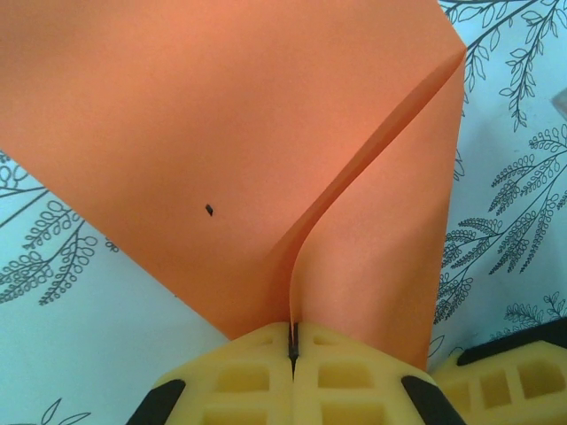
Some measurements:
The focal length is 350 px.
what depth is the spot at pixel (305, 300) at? Looks like 9.1 cm.
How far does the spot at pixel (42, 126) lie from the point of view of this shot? Somewhere near 6.7 cm.
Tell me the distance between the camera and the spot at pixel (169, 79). 7.2 cm, roughly.
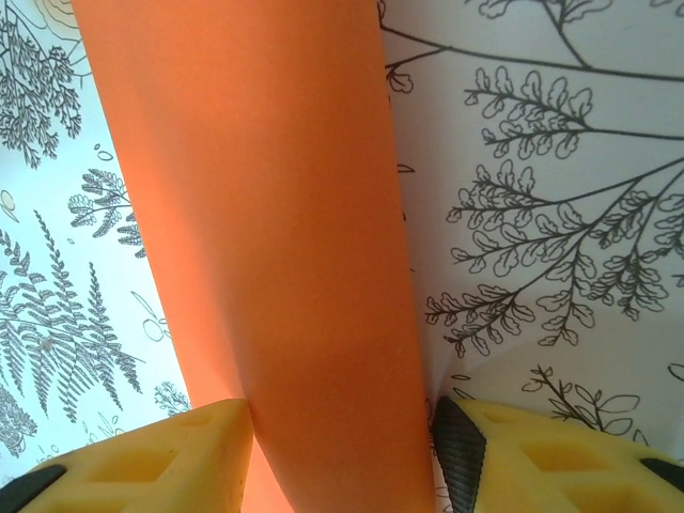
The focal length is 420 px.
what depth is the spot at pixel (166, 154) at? Looks like 8.5 cm.
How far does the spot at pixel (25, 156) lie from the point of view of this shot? Somewhere near 13.1 cm.
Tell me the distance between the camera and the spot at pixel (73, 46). 10.5 cm, roughly.
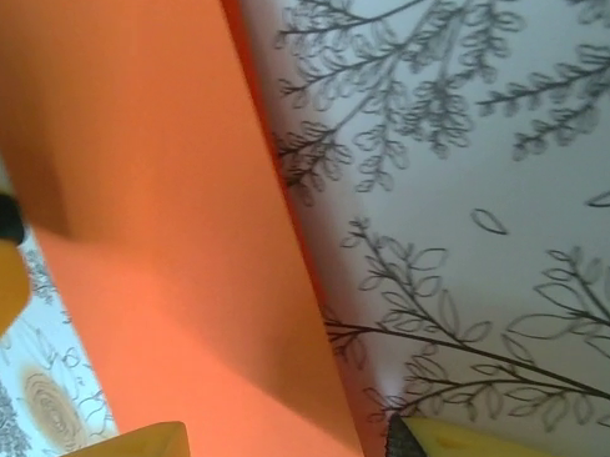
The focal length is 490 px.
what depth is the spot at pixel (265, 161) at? Looks like 9.0 cm.
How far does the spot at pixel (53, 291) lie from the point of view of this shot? Somewhere near 15.0 cm.
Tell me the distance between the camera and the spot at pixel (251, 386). 11.0 cm, roughly.
